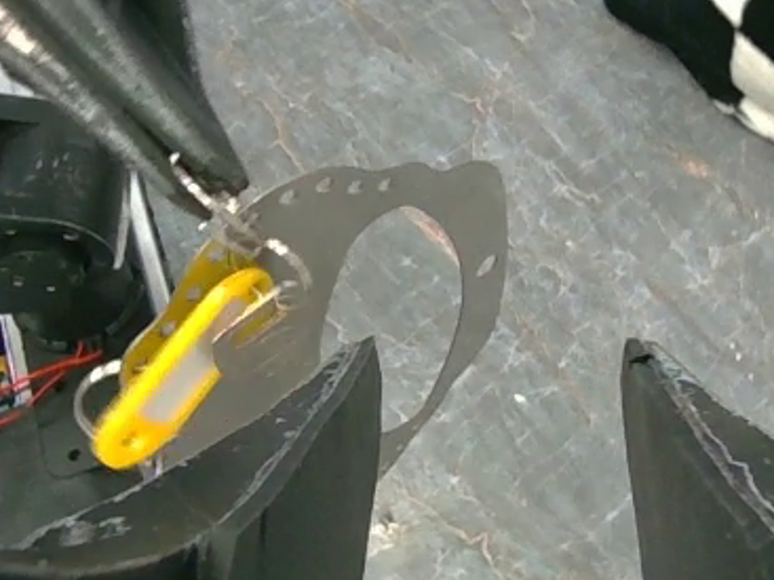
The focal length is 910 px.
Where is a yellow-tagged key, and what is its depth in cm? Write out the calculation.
Pixel: (176, 374)
Edge pixels: (100, 461), (251, 266)
Size in the image = √((251 - 100)² + (461 - 266)²) = 247 px
Actual size ≈ 5.2 cm
Depth = focal length × actual size / size in the image = 910 × 5.2 / 247 = 19.2 cm
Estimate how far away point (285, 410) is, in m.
0.11
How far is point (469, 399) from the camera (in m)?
0.51
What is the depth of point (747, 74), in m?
0.56
